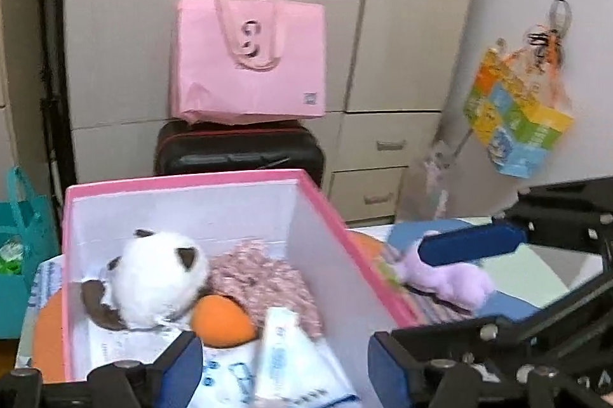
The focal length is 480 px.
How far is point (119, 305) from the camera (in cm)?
37.1
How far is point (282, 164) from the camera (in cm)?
100.5
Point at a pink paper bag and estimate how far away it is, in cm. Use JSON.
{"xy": [248, 61], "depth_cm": 95.0}
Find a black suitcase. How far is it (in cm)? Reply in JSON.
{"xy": [185, 147], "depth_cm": 96.3}
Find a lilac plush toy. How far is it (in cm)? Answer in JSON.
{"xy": [464, 284], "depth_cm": 44.9}
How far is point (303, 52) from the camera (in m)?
0.979
